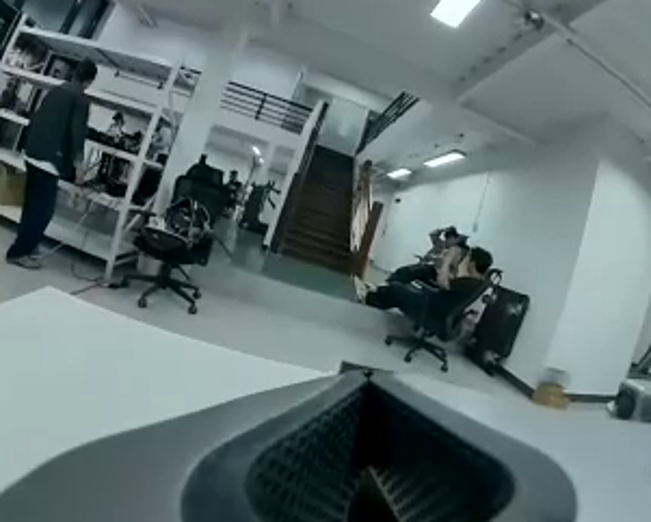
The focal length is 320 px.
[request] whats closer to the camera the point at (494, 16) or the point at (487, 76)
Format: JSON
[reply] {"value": "point at (494, 16)"}
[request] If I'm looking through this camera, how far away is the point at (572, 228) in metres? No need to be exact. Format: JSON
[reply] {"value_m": 2.6}
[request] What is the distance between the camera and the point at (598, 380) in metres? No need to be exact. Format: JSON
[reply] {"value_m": 2.7}
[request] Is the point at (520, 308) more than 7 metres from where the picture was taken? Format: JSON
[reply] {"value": false}
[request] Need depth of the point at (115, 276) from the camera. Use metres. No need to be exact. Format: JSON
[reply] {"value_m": 2.5}
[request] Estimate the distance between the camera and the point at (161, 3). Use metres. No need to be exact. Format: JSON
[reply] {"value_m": 2.6}
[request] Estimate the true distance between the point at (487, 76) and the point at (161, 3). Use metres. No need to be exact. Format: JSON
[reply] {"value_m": 3.3}
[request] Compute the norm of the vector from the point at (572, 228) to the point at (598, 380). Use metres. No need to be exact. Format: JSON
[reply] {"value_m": 1.7}
